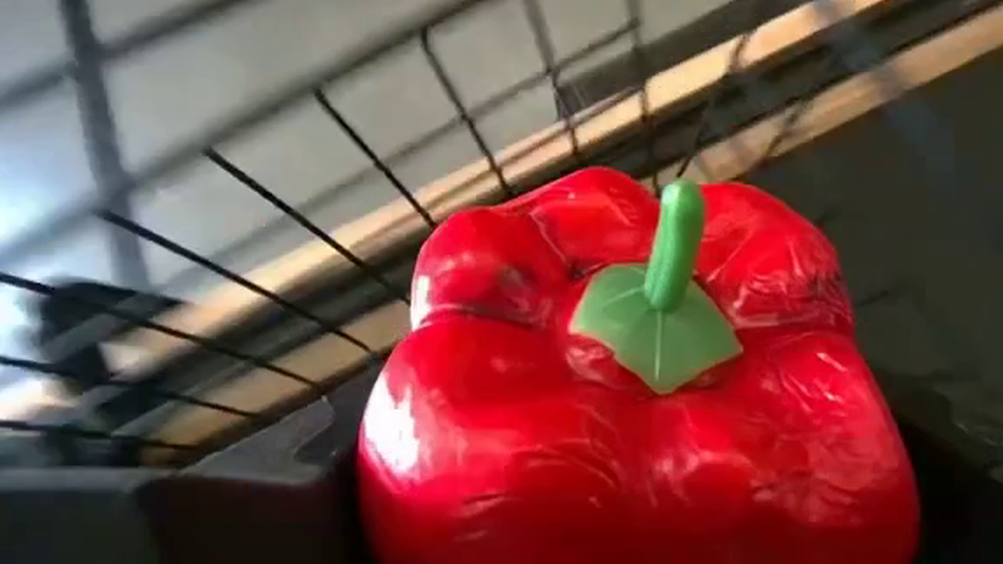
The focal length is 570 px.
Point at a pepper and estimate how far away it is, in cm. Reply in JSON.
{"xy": [627, 412], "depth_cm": 6.9}
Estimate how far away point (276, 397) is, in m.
0.249
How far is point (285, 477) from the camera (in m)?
0.061
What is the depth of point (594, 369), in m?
0.072
